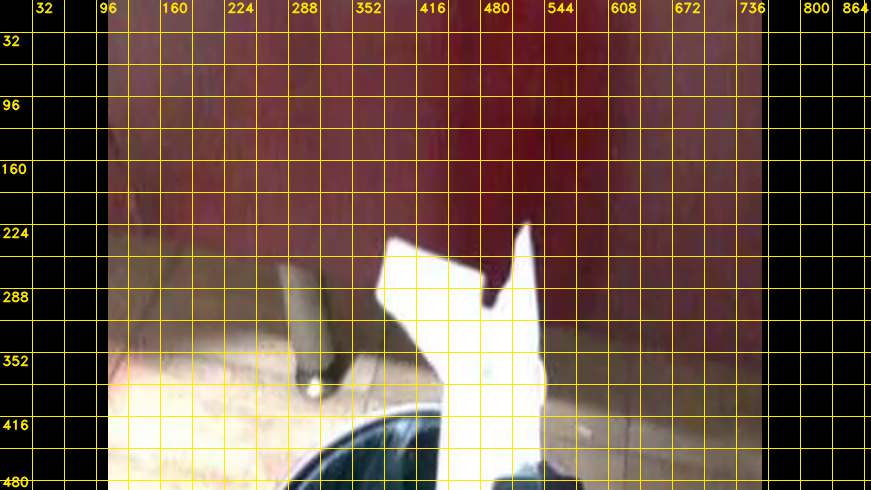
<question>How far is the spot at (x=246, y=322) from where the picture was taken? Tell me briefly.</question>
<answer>Estimated at 89 centimetres.</answer>
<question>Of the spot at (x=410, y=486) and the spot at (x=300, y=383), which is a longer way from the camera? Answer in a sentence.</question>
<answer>The spot at (x=300, y=383) is further away.</answer>
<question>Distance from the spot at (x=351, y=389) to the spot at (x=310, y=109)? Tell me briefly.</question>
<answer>~36 centimetres</answer>
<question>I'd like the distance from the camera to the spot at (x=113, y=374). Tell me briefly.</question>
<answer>About 85 centimetres.</answer>
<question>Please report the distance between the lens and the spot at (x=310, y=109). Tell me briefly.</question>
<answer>Estimated at 54 centimetres.</answer>
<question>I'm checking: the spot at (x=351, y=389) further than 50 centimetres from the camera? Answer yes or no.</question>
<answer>Yes.</answer>
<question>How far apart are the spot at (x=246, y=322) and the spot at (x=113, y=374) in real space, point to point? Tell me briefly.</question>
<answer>Straight line: 16 centimetres.</answer>
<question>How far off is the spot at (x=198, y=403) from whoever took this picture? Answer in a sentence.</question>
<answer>The depth is 83 centimetres.</answer>
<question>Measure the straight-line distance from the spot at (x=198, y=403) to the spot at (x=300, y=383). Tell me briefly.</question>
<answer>Straight line: 12 centimetres.</answer>
